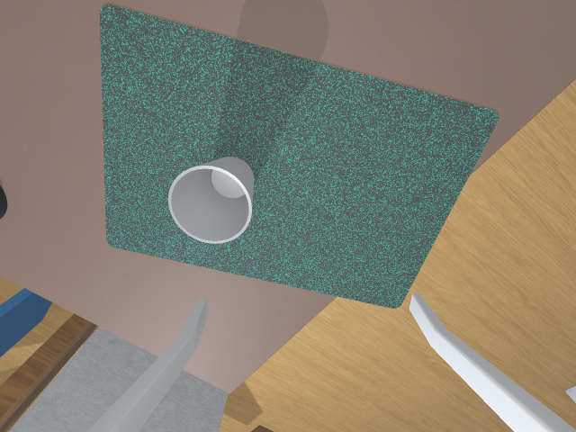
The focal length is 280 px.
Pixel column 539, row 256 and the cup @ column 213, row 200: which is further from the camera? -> Pixel column 539, row 256, I'd say.
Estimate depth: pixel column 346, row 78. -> It's roughly 0.31 m from the lens.
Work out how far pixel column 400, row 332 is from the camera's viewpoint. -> Close to 1.60 m.
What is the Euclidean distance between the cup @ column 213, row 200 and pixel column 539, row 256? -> I'd say 1.68 m.
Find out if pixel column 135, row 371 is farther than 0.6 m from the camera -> Yes.
